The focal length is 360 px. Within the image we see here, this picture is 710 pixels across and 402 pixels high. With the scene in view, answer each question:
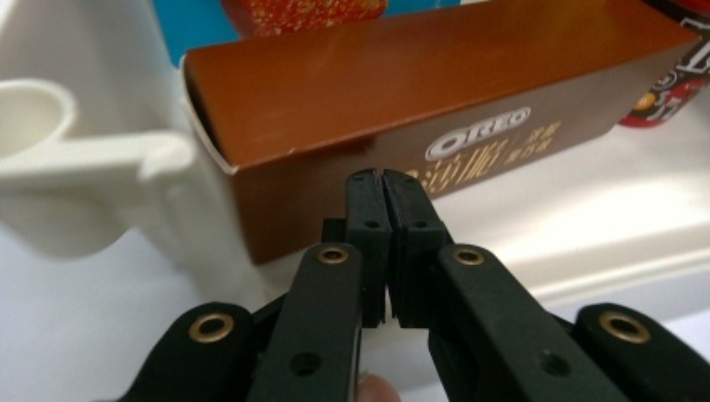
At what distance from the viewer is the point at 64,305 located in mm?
112

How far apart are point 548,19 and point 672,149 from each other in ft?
0.39

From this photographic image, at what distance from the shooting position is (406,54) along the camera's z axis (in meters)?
0.10

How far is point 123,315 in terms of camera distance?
0.11 metres

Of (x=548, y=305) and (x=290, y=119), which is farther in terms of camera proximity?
(x=548, y=305)

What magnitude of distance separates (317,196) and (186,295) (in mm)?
58

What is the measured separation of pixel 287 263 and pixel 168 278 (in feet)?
0.13

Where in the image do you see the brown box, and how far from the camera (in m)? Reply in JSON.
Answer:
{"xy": [402, 101], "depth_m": 0.093}

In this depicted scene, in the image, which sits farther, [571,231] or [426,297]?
[571,231]

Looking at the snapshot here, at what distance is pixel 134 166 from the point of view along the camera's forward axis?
50 mm

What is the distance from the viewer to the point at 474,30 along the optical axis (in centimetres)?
11.5

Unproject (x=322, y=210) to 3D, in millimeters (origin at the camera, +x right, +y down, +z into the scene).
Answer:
(-9, 3, 104)

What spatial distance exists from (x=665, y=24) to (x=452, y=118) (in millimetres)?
120

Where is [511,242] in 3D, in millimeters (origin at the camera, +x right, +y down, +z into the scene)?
(62, 16, 143)

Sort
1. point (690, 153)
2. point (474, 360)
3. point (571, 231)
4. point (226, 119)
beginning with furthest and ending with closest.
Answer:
point (690, 153) → point (571, 231) → point (226, 119) → point (474, 360)

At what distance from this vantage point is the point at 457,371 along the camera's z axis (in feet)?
0.22

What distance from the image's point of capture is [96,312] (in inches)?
4.40

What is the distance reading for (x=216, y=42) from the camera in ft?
0.53
